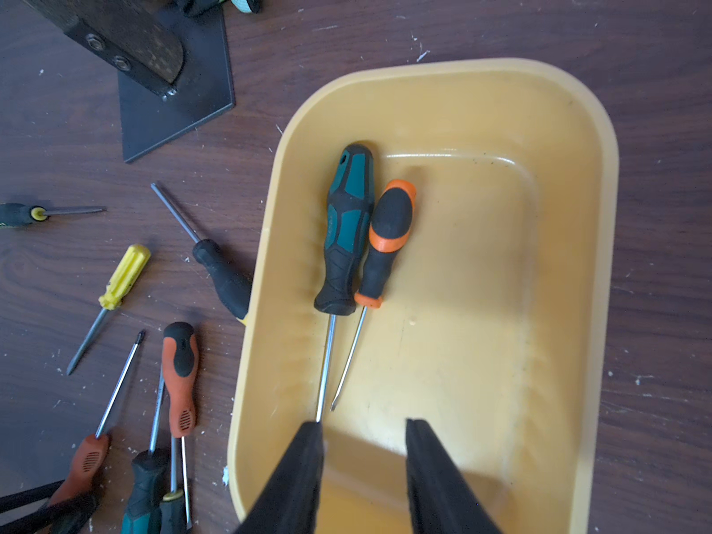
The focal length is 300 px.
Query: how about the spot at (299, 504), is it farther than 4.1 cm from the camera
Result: yes
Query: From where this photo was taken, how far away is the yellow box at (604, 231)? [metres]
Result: I'd estimate 0.124 m.
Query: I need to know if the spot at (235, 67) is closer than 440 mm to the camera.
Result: yes
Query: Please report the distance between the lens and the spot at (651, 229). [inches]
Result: About 6.7 in.
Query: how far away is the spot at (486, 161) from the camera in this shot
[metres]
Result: 0.201 m or so.
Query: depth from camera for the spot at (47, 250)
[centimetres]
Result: The depth is 34.9 cm.
